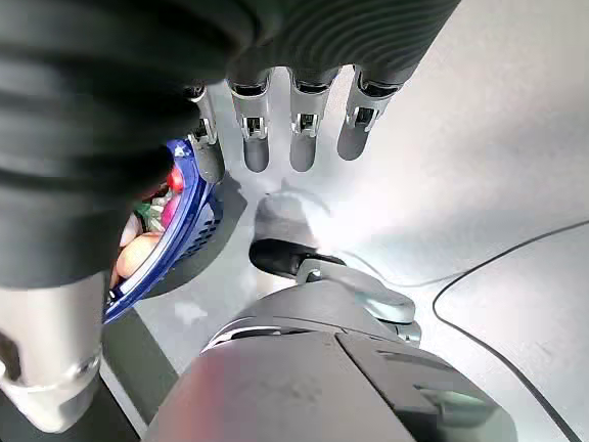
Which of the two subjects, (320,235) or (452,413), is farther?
(320,235)

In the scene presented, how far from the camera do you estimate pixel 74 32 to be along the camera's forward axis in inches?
1.61

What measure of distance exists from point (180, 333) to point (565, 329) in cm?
71.0

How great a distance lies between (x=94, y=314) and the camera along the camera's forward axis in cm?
6.5

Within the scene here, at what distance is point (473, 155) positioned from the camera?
61.1 cm

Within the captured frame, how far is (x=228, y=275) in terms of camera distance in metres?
0.620

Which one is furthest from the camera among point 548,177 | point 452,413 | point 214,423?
point 548,177

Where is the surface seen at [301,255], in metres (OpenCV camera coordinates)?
(0.012, 0.065, 0.608)

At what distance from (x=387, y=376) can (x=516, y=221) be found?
0.652 metres

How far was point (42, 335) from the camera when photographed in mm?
64

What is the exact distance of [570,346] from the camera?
598mm

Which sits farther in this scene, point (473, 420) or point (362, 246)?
point (362, 246)

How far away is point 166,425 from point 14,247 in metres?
0.044

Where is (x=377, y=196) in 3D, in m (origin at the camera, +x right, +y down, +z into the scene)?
(0.152, -0.043, 0.613)

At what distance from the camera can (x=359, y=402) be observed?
0.064 metres

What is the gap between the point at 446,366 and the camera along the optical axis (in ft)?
0.267

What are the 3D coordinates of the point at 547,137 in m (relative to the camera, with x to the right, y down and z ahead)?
(0.442, -0.145, 0.610)

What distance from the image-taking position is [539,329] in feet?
1.967

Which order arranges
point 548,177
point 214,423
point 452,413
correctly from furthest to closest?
point 548,177 > point 452,413 > point 214,423

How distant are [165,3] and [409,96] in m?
0.638

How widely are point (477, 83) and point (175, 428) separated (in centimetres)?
71.0

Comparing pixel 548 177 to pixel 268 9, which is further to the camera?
pixel 548 177

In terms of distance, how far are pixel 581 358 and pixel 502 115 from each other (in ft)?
1.499
